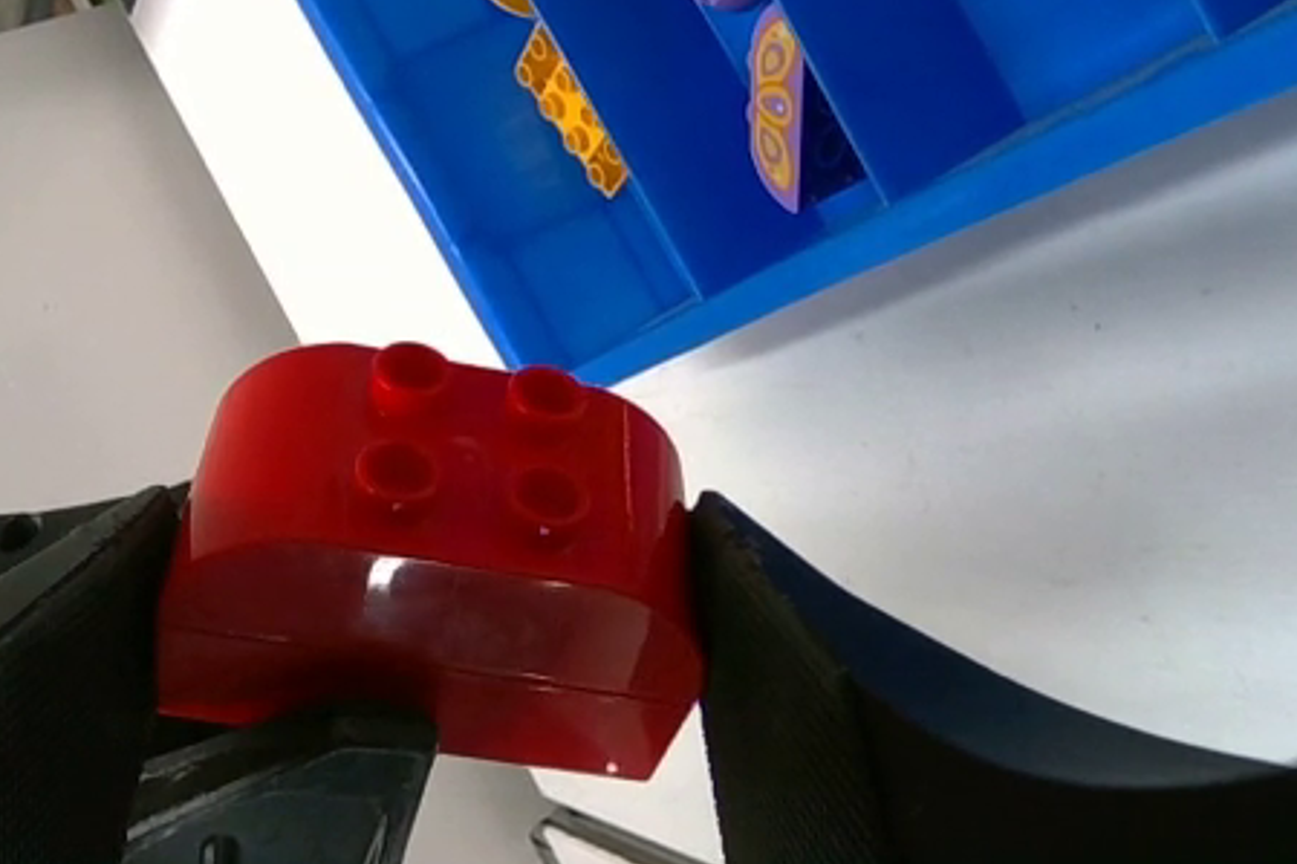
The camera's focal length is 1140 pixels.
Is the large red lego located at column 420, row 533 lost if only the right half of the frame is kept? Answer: Yes.
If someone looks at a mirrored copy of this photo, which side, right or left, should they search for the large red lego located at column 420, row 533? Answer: Right.
